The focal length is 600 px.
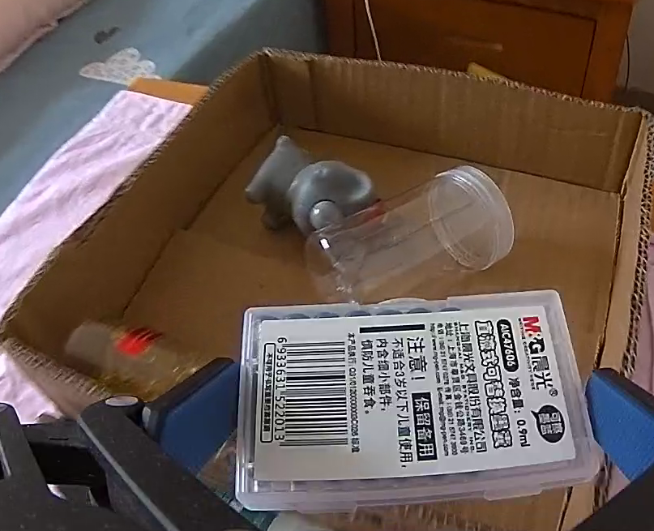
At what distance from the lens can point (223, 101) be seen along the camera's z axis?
35.9cm

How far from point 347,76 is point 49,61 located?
0.55 meters

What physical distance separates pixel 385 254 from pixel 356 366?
141mm

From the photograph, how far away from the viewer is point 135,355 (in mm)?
252

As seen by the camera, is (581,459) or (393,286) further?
(393,286)

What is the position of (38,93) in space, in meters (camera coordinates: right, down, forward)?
(-0.368, -0.205, 0.675)

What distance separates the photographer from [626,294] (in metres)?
0.23

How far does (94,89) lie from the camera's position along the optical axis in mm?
667

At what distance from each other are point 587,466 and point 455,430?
0.03m

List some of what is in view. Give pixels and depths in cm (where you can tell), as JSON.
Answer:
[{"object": "grey figurine", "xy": [306, 185], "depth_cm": 30.6}, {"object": "transparent jar", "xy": [412, 233]}, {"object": "clear plastic case", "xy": [412, 396]}, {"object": "cardboard box", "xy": [630, 242]}]

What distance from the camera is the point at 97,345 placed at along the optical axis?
0.26 metres

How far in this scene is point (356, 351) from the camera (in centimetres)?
14.0

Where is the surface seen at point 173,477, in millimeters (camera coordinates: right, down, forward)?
(-21, 28, 74)

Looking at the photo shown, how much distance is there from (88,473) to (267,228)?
0.27 meters

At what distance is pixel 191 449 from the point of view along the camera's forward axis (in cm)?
11.5

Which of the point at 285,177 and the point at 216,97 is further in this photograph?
the point at 216,97

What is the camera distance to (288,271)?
0.33m

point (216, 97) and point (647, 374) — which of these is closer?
point (647, 374)
